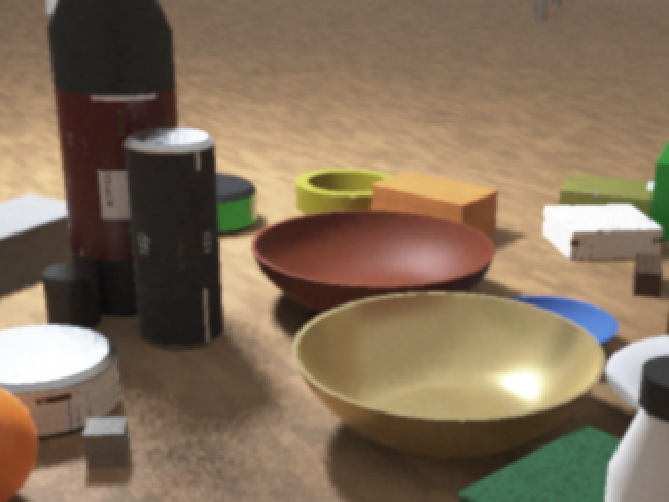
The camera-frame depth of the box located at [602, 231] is 876 mm.
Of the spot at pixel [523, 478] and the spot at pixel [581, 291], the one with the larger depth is the spot at pixel [581, 291].
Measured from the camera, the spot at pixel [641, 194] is 980 mm away.
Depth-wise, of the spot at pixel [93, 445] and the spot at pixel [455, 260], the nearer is the spot at pixel [93, 445].
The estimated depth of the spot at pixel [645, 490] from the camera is 353 mm.
